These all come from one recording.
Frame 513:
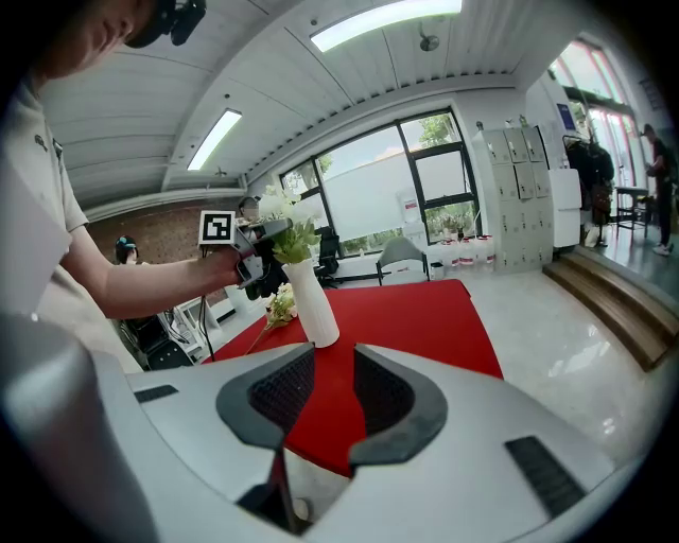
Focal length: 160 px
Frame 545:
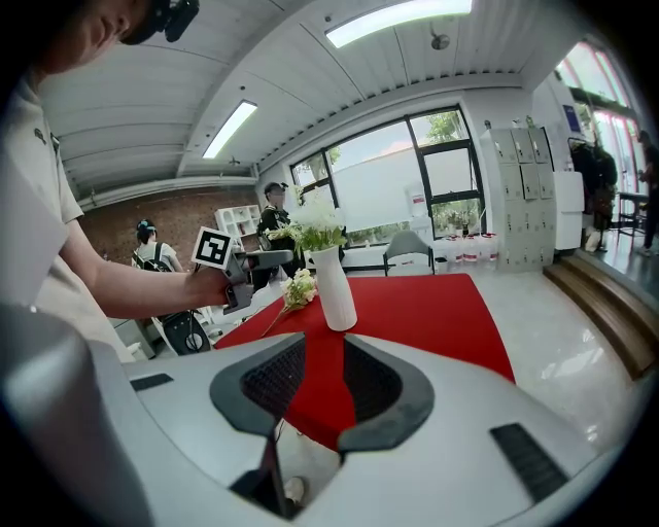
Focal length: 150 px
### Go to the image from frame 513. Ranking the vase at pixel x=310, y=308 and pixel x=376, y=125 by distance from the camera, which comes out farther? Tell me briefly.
That's pixel x=376, y=125.

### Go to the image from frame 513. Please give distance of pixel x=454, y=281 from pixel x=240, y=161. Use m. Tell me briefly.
Looks like 3.76m.

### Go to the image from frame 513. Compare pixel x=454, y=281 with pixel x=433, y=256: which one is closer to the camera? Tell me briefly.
It's pixel x=454, y=281.

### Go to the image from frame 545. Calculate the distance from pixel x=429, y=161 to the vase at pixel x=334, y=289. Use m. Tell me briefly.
2.88m

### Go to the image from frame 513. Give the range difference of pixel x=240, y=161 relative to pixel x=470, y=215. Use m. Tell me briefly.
0.35m more distance.

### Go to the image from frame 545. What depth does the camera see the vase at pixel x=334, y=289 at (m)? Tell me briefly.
0.39m, roughly.

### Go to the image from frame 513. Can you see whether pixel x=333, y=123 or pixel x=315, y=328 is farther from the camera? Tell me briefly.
Pixel x=333, y=123 is farther.

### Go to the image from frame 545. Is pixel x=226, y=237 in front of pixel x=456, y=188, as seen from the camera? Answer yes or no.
yes

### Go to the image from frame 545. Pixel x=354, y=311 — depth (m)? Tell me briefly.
Around 0.43m.

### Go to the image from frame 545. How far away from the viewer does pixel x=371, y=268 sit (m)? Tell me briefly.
Depth: 2.86m.

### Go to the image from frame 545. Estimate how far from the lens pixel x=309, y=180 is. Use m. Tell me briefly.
3.24m or so.

